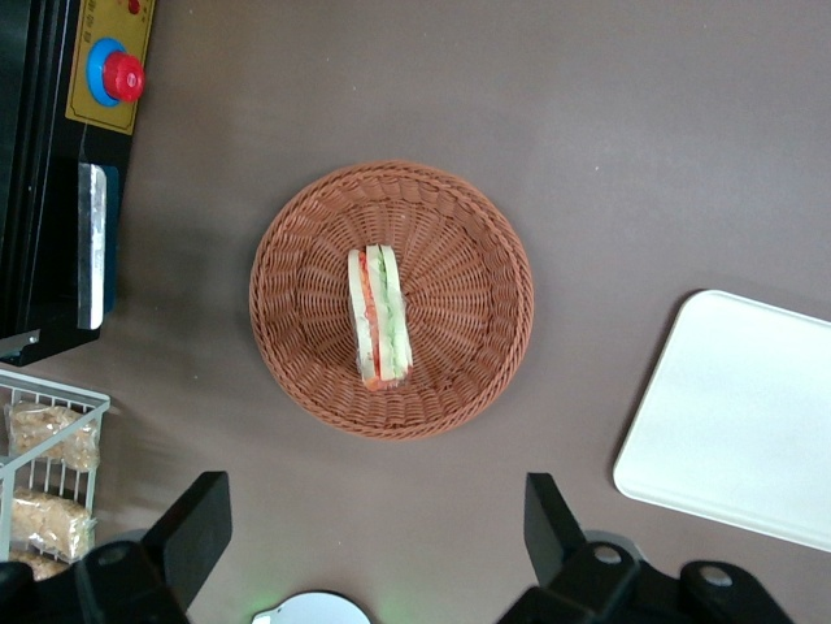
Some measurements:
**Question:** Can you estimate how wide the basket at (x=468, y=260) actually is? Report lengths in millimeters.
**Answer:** 290mm

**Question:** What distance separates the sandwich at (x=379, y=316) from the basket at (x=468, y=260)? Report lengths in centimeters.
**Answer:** 12.3cm

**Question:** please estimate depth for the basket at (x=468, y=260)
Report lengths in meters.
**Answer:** 0.540m

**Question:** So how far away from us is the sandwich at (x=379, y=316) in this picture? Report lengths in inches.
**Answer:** 18.9in

